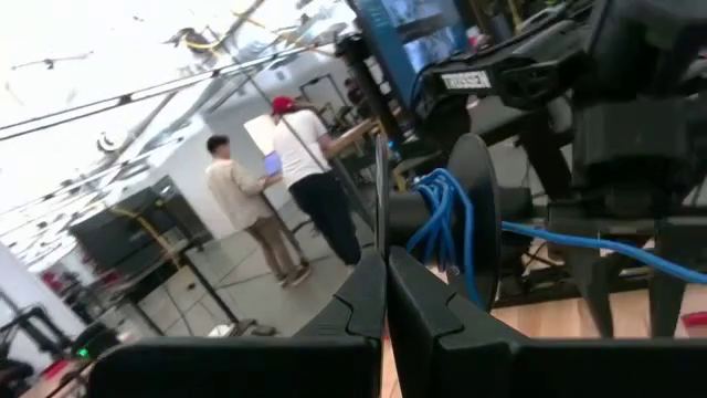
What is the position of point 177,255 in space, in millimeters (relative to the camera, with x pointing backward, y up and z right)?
(-2565, -385, -1290)

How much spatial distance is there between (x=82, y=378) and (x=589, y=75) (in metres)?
2.469

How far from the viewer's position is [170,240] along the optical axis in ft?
8.402

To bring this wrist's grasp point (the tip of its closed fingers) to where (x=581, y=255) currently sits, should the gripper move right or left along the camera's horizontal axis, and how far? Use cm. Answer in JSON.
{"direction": "right", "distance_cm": 13.5}

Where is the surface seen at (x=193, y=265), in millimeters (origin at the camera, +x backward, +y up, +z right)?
(-2755, -490, -1256)

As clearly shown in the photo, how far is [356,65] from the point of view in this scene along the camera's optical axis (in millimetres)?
1009

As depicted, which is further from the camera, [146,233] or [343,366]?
[146,233]

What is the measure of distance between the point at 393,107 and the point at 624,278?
0.714 m

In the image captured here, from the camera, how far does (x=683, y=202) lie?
8.62 inches

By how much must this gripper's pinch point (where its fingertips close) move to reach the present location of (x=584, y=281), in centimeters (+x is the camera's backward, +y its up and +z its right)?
(-11.5, -3.1, 13.5)

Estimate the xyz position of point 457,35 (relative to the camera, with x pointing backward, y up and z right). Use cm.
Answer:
(-124.8, 58.4, 35.6)

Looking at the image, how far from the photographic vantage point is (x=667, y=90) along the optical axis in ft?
0.710

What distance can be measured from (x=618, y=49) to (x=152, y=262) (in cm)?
277.0

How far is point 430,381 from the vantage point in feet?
0.202

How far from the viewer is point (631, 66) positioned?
0.227 meters

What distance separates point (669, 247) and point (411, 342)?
224mm

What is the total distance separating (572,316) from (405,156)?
632mm

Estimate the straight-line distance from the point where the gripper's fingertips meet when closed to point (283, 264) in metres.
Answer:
3.385

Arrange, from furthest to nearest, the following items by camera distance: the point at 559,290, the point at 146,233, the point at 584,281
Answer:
the point at 146,233 → the point at 559,290 → the point at 584,281

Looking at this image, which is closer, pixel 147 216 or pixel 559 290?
pixel 559 290

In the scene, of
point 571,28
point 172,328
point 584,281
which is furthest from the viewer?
point 172,328

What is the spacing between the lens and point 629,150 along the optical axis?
0.716 feet

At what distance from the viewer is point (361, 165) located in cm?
348.4

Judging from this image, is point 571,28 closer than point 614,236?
No

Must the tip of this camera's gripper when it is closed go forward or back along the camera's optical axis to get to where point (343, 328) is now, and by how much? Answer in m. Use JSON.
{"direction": "back", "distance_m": 0.050}

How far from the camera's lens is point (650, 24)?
20.7 cm

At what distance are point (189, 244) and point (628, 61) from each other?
2.813 metres
